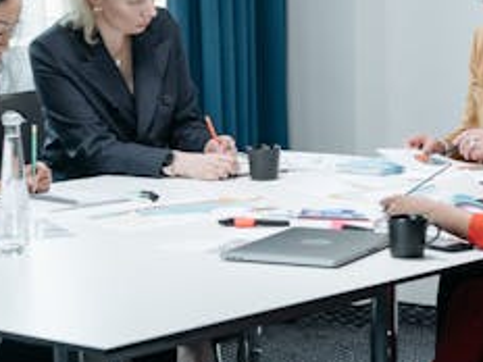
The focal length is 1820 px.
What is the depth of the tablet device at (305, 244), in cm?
345.3
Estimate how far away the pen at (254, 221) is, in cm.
373.4
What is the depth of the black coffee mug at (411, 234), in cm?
341.8
